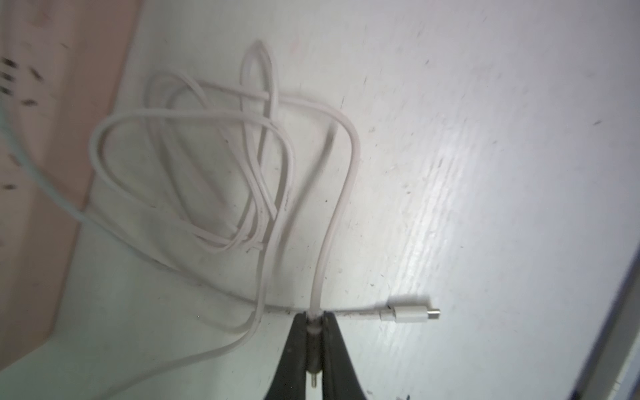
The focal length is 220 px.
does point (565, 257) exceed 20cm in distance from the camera No
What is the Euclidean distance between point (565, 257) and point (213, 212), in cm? Around 20.2cm
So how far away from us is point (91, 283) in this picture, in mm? Around 147mm
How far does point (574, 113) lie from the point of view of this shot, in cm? Around 11.7cm
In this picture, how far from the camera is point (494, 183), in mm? Around 123mm
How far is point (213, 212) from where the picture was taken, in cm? Around 13.7cm
